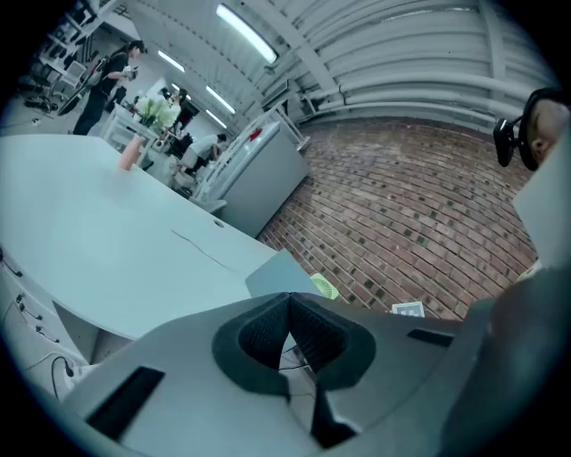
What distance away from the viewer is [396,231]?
25.51 inches

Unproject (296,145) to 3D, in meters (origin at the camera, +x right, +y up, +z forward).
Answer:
(0.130, 1.119, 1.676)

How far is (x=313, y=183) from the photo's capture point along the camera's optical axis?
1273mm

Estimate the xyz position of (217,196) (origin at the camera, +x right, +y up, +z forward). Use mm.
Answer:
(-549, 236, 978)

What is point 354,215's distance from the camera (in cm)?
86.4

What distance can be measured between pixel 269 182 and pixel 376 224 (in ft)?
2.888

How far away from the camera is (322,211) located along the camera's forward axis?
1.050 metres

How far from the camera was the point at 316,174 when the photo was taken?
4.287ft

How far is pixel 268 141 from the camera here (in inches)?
37.79

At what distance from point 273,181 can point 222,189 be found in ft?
1.422

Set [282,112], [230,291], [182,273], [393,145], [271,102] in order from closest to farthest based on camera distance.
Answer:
[182,273] < [230,291] < [393,145] < [282,112] < [271,102]

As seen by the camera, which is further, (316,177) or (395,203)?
(316,177)

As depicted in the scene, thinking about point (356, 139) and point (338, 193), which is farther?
point (356, 139)

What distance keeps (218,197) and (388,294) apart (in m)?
1.274

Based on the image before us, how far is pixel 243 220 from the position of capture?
116.9 cm

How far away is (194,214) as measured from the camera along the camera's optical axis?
1.633ft

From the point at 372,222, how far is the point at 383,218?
0.073m
